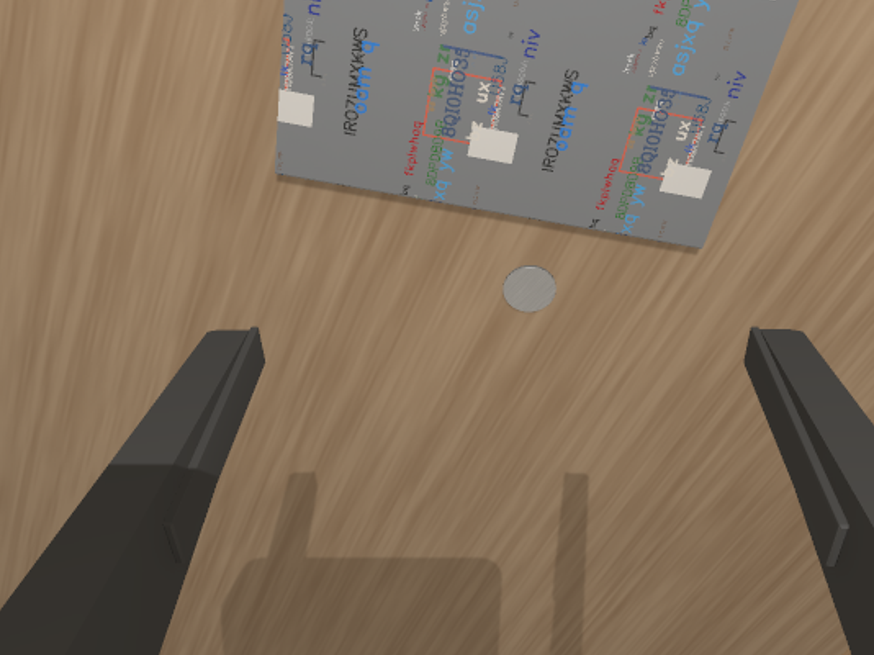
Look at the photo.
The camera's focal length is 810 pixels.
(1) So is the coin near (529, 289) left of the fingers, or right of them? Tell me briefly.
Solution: From what I can see, right.
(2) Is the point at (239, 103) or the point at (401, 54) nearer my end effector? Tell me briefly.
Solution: It's the point at (401, 54) that's closer.
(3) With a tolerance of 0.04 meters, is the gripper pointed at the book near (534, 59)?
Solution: Yep.
